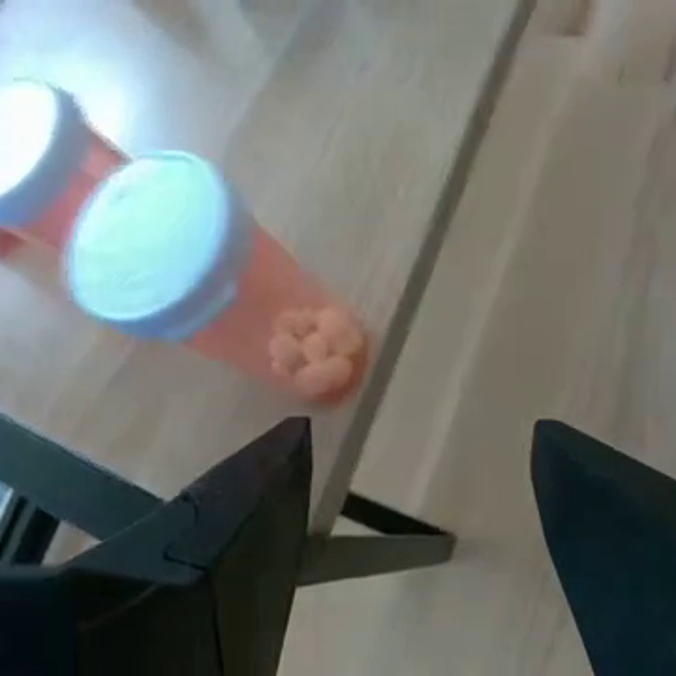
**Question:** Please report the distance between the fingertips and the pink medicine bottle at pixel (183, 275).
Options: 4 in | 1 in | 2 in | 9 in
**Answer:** 2 in

